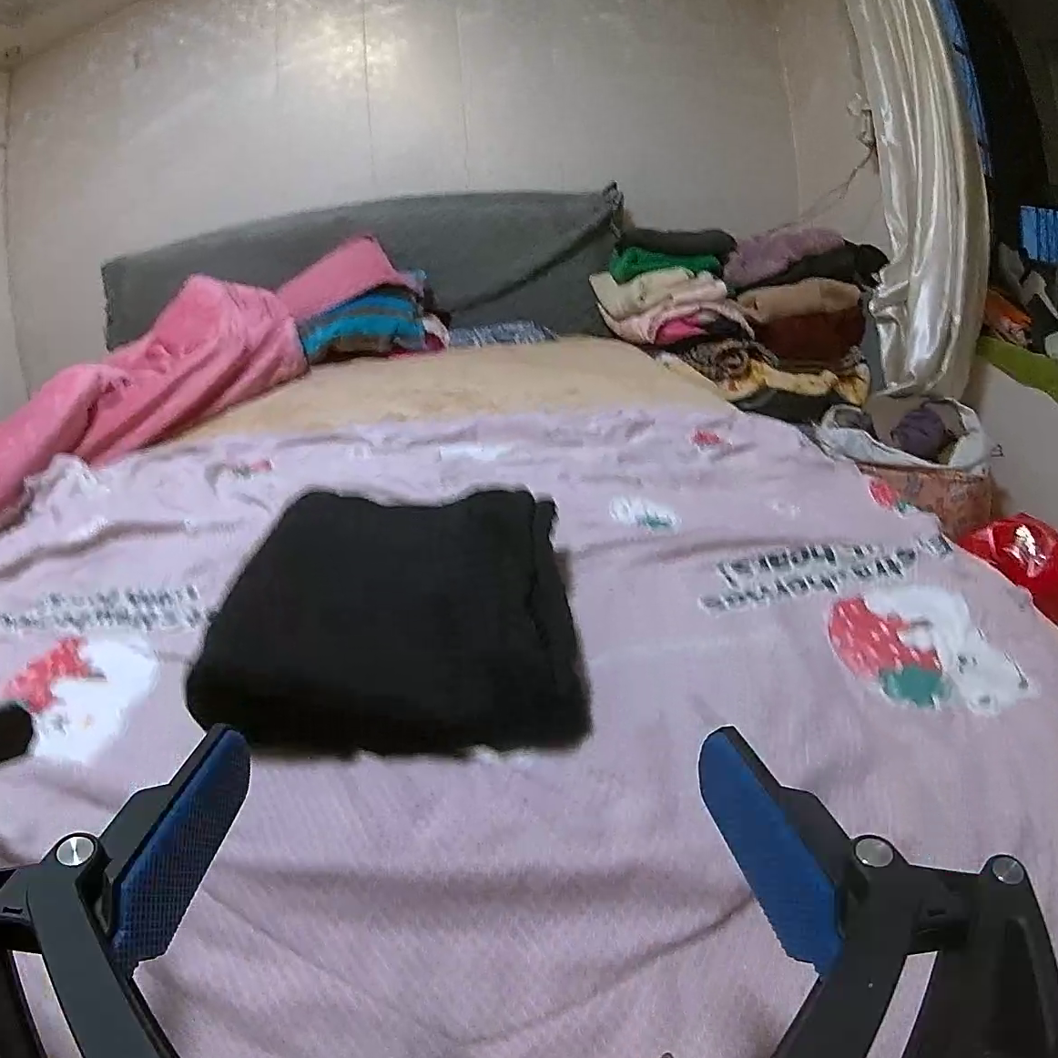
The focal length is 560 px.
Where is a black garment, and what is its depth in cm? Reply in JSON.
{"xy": [375, 626], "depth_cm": 27.1}
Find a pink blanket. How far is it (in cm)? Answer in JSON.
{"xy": [223, 343], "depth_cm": 119.9}
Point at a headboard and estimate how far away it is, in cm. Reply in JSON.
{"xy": [502, 257], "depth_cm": 184.1}
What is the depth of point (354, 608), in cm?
28.1
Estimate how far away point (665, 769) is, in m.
0.224
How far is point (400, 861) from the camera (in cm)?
19.7
